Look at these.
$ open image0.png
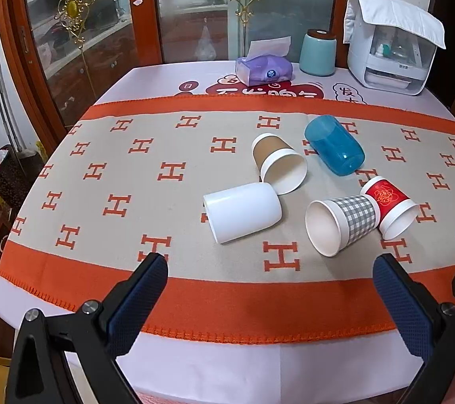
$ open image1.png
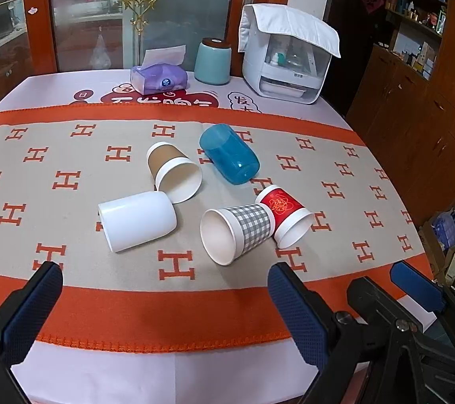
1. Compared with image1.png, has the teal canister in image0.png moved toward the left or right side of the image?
Right
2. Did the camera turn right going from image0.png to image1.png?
Yes
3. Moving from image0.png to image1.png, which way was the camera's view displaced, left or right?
Right
